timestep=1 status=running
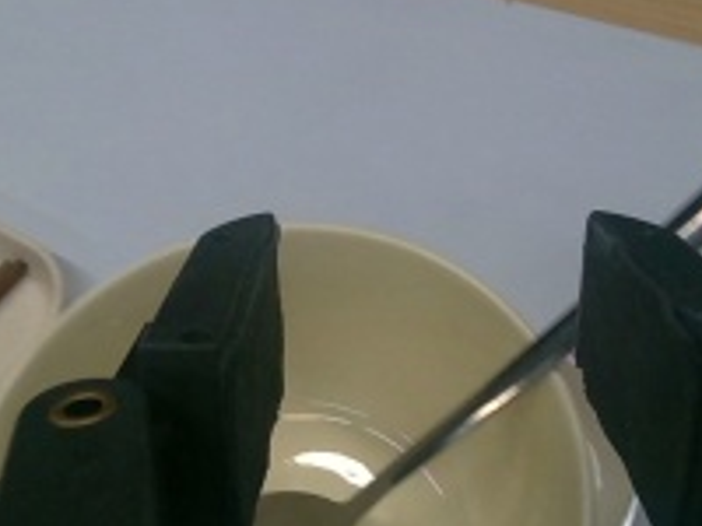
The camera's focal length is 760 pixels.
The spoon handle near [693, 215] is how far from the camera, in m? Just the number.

0.140

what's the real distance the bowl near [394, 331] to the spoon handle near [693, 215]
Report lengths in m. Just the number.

0.077

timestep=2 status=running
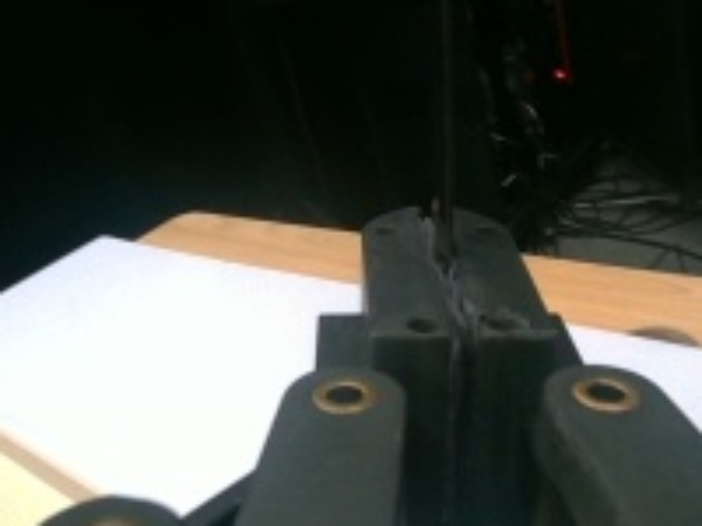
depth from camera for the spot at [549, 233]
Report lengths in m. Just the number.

1.918

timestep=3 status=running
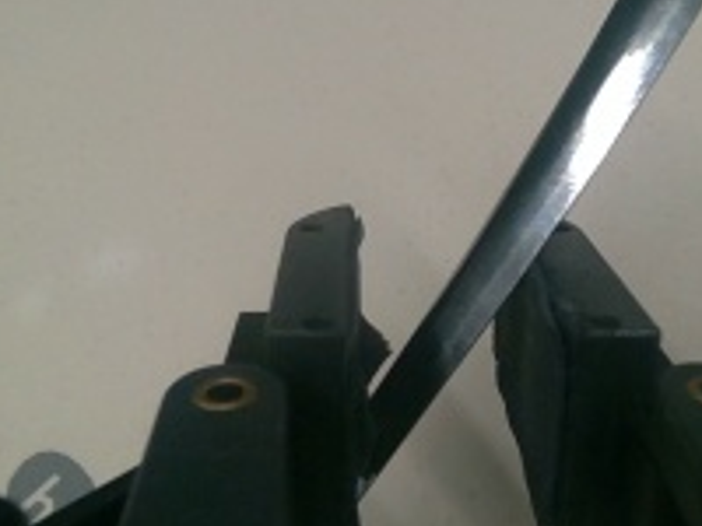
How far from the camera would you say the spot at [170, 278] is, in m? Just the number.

0.160

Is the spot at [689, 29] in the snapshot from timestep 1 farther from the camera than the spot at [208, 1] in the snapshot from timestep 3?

Yep.

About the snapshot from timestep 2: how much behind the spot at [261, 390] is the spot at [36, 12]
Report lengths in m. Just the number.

0.673

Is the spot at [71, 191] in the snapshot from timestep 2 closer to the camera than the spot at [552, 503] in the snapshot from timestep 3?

Nope.

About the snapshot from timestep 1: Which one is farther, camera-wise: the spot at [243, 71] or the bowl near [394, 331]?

spot at [243, 71]

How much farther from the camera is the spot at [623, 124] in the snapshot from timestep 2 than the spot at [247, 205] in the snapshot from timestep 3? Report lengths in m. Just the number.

1.816

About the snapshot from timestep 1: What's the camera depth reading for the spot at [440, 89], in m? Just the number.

0.326

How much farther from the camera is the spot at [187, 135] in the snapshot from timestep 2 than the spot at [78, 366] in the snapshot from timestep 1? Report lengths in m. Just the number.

1.225

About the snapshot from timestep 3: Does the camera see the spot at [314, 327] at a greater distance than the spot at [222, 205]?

Nope.

